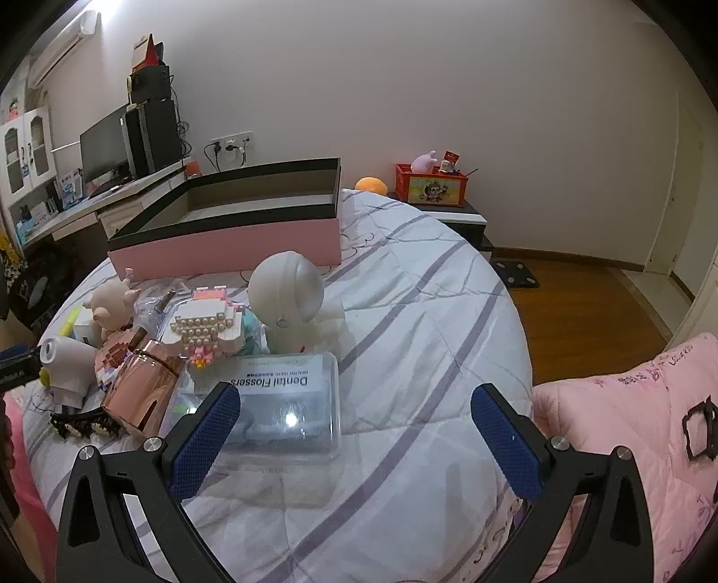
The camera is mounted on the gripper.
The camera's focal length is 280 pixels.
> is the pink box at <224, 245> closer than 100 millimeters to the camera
no
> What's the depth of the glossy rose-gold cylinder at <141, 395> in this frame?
110 millimeters
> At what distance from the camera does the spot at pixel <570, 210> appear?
1406 millimeters
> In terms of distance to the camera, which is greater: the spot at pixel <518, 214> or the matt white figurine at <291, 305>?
the spot at pixel <518, 214>
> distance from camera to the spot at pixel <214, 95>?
978 millimeters
